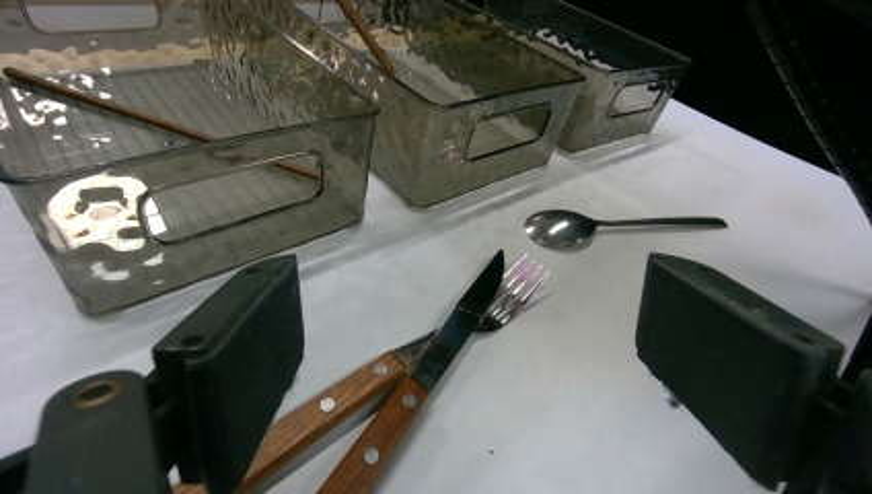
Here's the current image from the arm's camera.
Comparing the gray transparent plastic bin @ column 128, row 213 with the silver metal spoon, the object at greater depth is the silver metal spoon.
